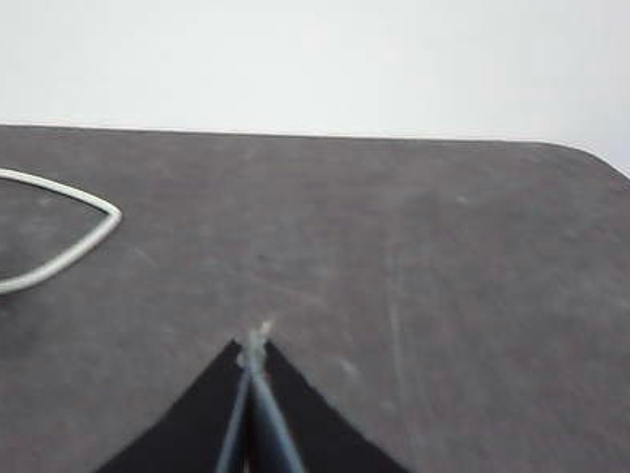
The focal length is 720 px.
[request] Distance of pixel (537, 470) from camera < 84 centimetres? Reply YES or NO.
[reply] YES
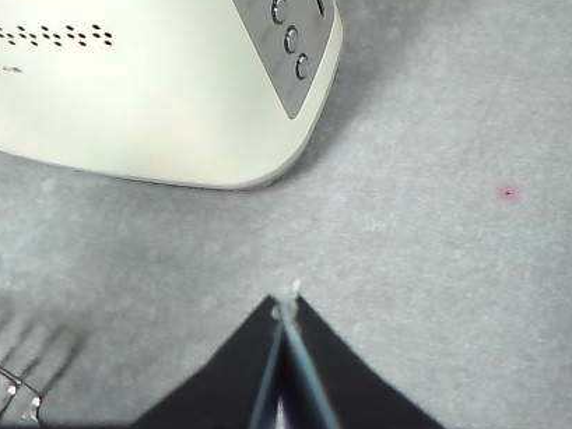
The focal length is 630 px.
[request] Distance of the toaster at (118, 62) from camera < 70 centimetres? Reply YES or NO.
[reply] YES
